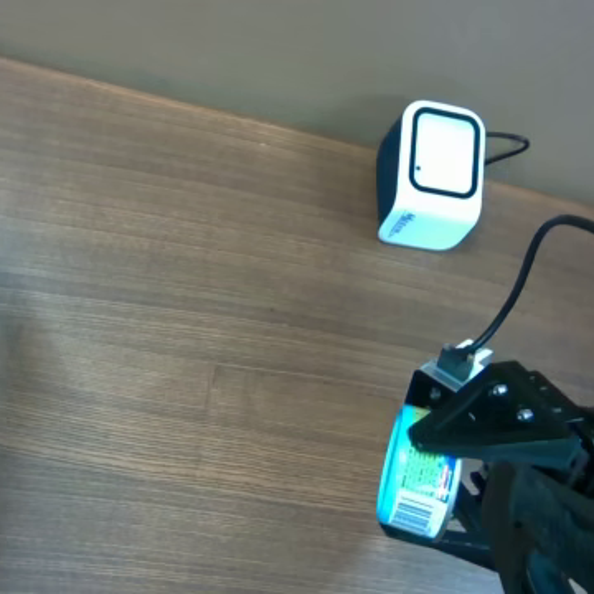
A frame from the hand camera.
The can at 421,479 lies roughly 9 inches from the fingertips.
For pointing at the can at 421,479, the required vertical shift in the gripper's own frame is down.
